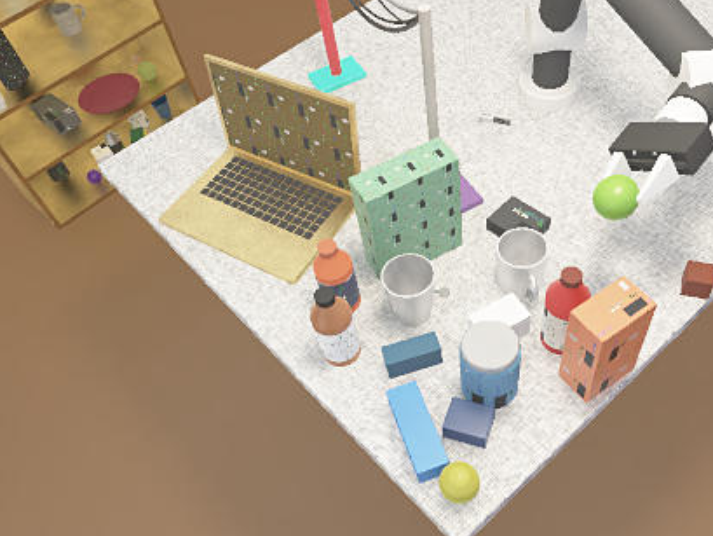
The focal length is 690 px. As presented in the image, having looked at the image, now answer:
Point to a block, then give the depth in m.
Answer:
(417, 432), 0.959 m

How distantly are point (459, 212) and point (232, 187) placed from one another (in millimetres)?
467

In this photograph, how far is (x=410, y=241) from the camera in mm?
1127

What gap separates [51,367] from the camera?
92.25 inches

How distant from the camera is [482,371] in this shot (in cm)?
91.7

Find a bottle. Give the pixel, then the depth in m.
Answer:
(337, 273), 1.067 m

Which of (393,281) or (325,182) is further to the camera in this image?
(325,182)

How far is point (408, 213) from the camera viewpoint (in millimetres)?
1077

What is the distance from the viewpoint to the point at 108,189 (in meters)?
2.815

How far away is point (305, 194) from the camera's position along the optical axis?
1.315 metres

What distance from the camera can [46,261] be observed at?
264.9 centimetres

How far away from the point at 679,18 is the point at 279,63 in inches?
35.08

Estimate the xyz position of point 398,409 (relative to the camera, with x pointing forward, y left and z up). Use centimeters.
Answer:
(98.6, -6.1, -20.5)

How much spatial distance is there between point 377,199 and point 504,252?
0.252 metres

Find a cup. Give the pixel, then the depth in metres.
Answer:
(410, 281), 1.119 metres

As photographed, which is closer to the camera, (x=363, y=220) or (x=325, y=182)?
(x=363, y=220)

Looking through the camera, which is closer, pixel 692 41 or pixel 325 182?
pixel 692 41

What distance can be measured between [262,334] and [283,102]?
0.411 meters

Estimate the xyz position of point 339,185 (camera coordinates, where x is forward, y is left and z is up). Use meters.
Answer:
(1.300, 0.031, 0.151)

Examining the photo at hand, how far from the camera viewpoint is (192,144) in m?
1.472
